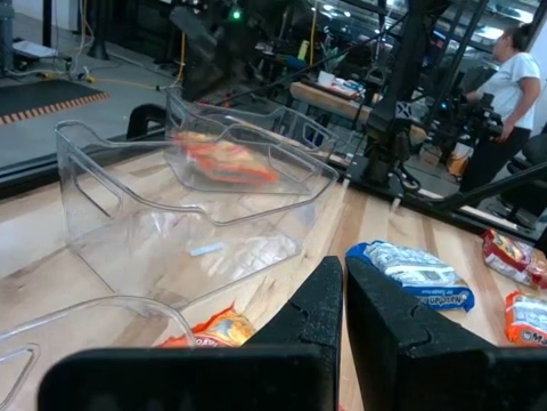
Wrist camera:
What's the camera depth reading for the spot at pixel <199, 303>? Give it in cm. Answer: Around 35.0cm
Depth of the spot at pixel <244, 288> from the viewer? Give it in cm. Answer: Around 38.5cm
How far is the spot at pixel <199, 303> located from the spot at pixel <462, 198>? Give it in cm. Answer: Around 61.6cm
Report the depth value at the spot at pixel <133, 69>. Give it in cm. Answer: Around 580.4cm
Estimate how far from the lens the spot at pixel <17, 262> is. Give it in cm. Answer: Around 34.1cm
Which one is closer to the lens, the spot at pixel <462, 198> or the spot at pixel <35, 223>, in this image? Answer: The spot at pixel <35, 223>
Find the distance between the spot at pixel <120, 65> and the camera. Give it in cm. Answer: Around 579.3cm
